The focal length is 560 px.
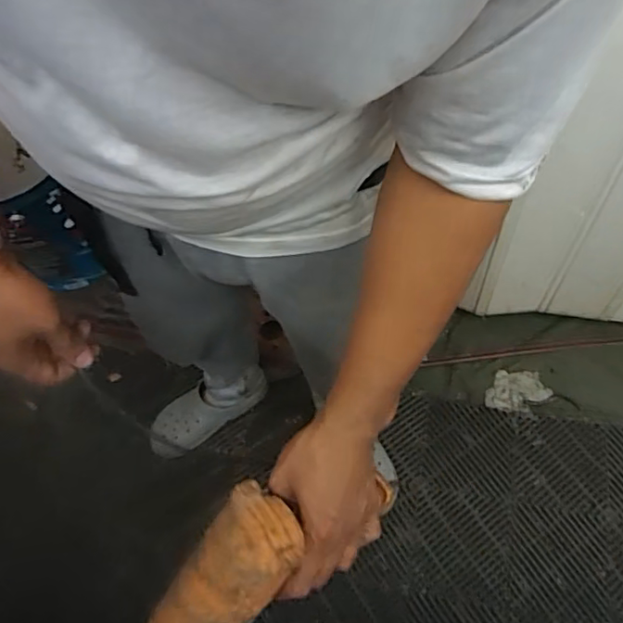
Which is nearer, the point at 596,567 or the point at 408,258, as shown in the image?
the point at 408,258

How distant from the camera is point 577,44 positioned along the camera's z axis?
24.7 cm

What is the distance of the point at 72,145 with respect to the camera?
1.138 feet

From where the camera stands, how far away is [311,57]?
9.47 inches

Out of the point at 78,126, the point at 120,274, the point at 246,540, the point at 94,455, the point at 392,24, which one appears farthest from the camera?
the point at 94,455

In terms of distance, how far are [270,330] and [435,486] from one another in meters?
0.509

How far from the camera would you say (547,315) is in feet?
4.290

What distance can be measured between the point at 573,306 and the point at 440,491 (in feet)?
1.693

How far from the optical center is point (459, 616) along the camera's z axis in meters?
1.094

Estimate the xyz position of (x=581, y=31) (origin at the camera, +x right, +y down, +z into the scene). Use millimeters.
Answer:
(125, -129, 241)

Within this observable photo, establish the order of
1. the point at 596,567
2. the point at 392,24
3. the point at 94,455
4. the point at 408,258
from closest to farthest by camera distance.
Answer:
the point at 392,24, the point at 408,258, the point at 596,567, the point at 94,455

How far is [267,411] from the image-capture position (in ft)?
4.384

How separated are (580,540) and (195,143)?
116.4 cm

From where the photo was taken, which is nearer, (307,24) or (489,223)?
(307,24)

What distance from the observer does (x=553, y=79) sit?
10.38 inches

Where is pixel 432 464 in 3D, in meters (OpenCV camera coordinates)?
(0.272, 0.335, 1.228)

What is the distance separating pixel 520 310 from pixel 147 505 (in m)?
0.949

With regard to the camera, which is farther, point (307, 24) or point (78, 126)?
point (78, 126)

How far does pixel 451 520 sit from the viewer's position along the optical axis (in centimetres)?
117.5

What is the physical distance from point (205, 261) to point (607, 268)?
870 millimetres

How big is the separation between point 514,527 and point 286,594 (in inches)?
34.06

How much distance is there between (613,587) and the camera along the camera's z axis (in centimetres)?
108.5

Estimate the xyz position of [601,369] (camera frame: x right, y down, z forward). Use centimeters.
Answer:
(70.2, 13.9, 128.7)
